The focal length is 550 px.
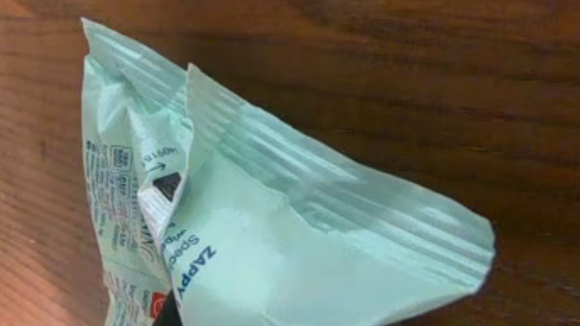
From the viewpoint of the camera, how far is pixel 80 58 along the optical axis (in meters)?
0.13

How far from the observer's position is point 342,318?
0.07 m

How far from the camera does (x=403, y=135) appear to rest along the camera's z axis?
92 millimetres

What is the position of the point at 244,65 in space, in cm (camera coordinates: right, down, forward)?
(-0.9, -1.9, 10.6)

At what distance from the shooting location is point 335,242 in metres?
0.07

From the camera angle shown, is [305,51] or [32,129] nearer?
[305,51]

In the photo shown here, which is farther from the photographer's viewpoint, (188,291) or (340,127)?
(340,127)

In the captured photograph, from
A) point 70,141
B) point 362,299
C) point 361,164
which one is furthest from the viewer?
point 70,141

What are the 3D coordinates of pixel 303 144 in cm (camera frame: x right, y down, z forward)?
(0.2, -0.3, 8.9)

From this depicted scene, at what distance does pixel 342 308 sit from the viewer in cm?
7.0

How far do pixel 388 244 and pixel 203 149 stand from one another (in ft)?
0.11

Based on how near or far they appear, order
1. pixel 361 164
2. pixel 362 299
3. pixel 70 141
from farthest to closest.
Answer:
pixel 70 141 → pixel 361 164 → pixel 362 299

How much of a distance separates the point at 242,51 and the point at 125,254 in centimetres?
4.6

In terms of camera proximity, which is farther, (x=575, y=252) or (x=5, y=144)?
(x=5, y=144)

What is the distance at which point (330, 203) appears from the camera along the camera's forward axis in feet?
0.27

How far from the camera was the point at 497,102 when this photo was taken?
8.3 cm

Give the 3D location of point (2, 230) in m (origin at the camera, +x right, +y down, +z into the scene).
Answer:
(-0.093, 0.022, 0.169)

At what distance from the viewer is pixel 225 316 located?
0.07 m

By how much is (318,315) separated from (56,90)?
0.10 metres

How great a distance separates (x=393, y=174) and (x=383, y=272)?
2.6 cm

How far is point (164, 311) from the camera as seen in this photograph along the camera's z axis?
8.1 centimetres

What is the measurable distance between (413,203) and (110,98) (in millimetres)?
60

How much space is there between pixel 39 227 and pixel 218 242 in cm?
10.2
